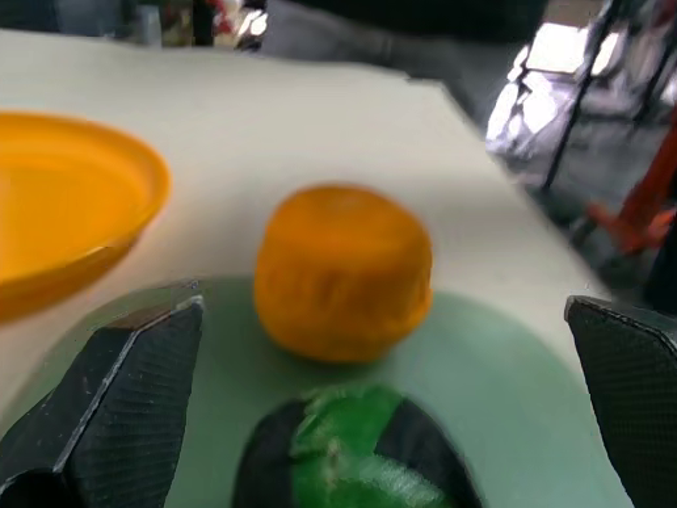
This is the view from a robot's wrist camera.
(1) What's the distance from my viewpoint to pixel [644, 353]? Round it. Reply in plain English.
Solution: Approximately 7 centimetres.
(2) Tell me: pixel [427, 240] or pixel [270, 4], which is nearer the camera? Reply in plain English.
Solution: Pixel [427, 240], I think.
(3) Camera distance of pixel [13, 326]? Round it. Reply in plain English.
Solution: The depth is 20 centimetres.
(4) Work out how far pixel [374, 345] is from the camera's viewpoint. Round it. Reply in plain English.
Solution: 19 centimetres, roughly.
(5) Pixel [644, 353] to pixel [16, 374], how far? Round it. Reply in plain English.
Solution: Roughly 19 centimetres.
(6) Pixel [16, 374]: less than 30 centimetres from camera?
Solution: yes
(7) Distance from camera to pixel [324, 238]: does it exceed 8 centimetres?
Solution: yes
